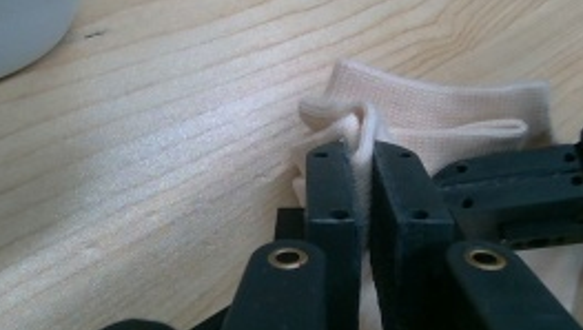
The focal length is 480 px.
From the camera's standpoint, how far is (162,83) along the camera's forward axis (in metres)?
0.143

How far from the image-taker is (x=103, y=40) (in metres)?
0.142

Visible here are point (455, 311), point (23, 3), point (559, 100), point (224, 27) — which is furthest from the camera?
point (559, 100)

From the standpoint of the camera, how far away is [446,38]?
200 millimetres

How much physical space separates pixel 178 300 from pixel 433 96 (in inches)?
3.34

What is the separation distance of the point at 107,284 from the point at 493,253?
0.280ft

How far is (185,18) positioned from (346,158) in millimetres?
88

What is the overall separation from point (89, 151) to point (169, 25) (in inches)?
2.01

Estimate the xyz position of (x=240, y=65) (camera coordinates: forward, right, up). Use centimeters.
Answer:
(15.5, -1.6, 3.2)

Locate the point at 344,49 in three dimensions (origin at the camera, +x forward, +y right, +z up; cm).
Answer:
(17.5, 2.0, 4.2)

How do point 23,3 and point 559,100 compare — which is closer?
point 23,3

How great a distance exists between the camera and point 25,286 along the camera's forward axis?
107mm

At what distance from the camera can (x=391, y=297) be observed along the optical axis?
0.078m

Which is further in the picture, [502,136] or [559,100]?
[559,100]

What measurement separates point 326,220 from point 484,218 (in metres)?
0.050

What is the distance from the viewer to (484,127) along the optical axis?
0.125 metres

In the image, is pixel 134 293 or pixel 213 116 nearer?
pixel 134 293

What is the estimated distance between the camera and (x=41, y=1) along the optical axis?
0.363 feet

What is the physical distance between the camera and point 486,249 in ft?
0.231

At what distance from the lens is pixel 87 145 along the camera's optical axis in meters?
0.126

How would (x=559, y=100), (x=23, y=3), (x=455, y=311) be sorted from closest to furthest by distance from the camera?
1. (x=455, y=311)
2. (x=23, y=3)
3. (x=559, y=100)

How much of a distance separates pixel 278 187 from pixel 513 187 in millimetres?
63

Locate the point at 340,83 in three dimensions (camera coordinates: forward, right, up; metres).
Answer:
(0.135, 0.014, 0.023)
